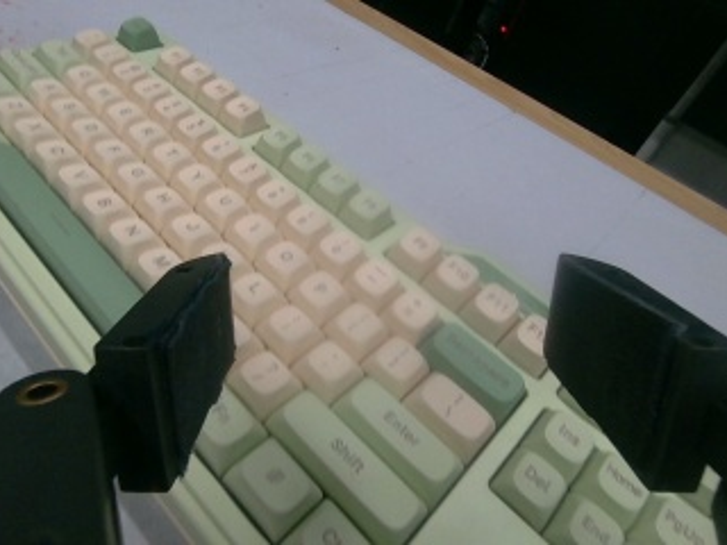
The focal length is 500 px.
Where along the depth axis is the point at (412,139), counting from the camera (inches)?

Around 13.3in.

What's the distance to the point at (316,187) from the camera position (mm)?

Roughly 215mm from the viewpoint.

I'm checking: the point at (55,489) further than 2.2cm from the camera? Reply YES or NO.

YES

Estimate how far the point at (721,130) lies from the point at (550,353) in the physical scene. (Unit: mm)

Roughly 1619mm.

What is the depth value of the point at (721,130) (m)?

I'd say 1.359m.

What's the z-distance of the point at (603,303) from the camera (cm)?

Roughly 8.5cm.

